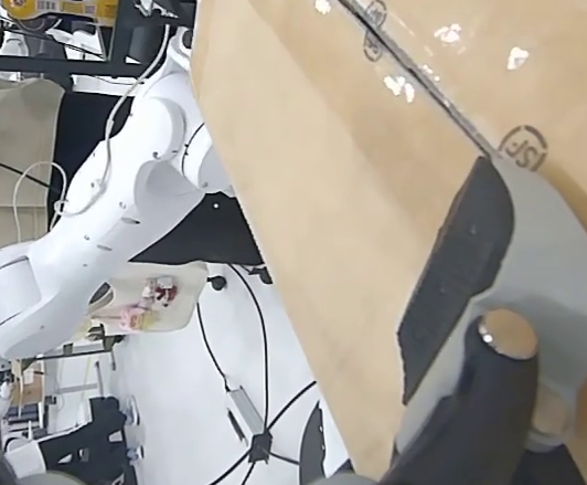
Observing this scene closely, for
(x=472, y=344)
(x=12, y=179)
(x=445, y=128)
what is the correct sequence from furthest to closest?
(x=12, y=179) > (x=445, y=128) > (x=472, y=344)

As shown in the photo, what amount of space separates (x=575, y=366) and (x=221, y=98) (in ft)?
0.713

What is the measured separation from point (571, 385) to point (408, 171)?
2.85 inches

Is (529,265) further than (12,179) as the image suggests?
No

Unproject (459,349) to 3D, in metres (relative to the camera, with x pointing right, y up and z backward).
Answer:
(0.022, -0.015, -0.080)

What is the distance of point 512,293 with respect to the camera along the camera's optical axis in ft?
0.277

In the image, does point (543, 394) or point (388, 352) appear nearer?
point (543, 394)

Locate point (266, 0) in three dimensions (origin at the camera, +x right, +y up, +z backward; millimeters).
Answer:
(-11, 99, -212)

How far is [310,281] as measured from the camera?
202 millimetres

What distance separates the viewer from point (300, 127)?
0.196 meters

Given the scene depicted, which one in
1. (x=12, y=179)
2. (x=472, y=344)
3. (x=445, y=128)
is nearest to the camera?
(x=472, y=344)

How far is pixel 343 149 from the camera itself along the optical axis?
0.567 ft

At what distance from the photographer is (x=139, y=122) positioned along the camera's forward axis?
0.435 meters

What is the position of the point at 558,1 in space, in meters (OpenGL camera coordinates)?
(0.052, 0.045, -0.101)

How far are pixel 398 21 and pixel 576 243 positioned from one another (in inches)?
3.15

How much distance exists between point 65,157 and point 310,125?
94.2cm

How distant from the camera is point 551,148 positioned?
0.106 m

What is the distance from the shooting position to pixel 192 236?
1077 mm

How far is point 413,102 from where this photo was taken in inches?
5.56

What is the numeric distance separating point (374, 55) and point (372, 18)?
1.1 centimetres

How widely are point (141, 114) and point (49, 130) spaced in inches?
23.73

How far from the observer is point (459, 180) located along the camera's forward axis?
13.1cm
